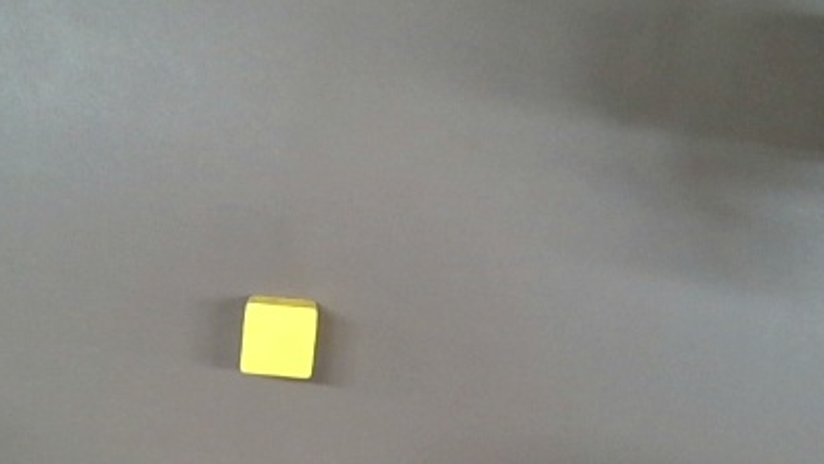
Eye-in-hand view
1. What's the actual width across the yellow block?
4.9cm
